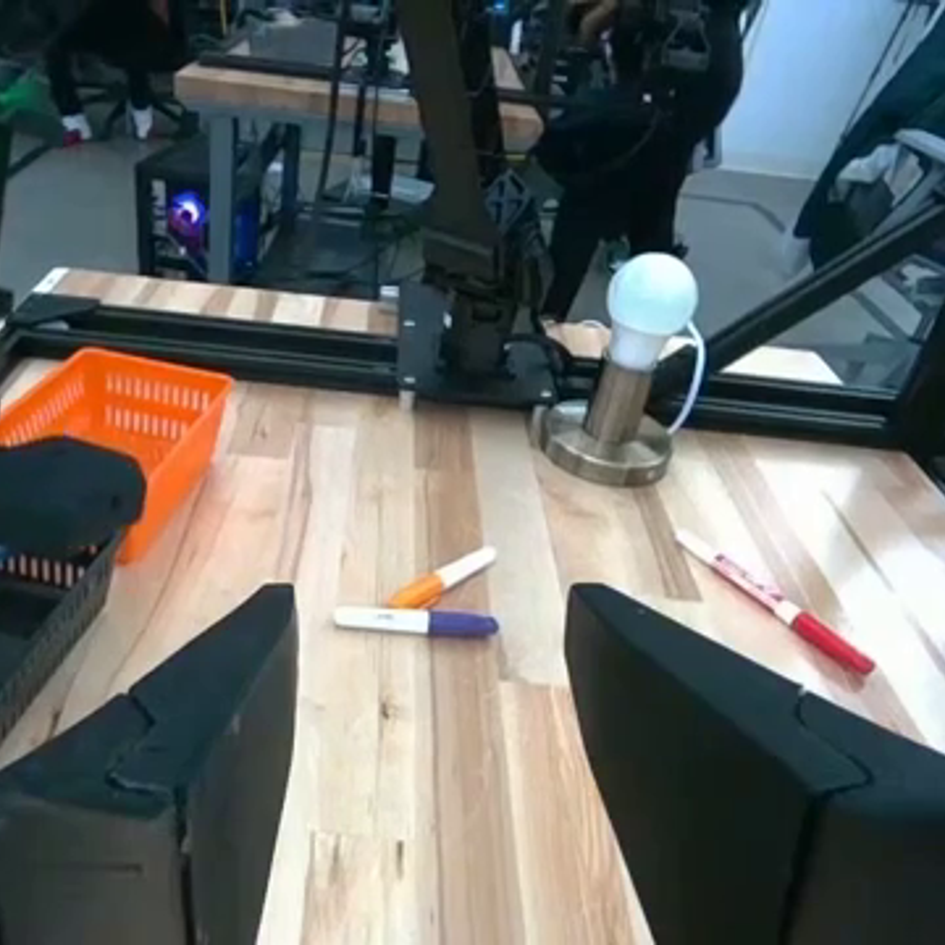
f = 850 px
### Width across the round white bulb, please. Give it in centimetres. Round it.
Best guess: 5 cm.

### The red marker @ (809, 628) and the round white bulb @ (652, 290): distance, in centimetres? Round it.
23 cm or so.

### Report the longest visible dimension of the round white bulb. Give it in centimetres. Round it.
That's around 8 cm.

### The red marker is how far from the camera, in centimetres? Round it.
It's about 48 cm away.

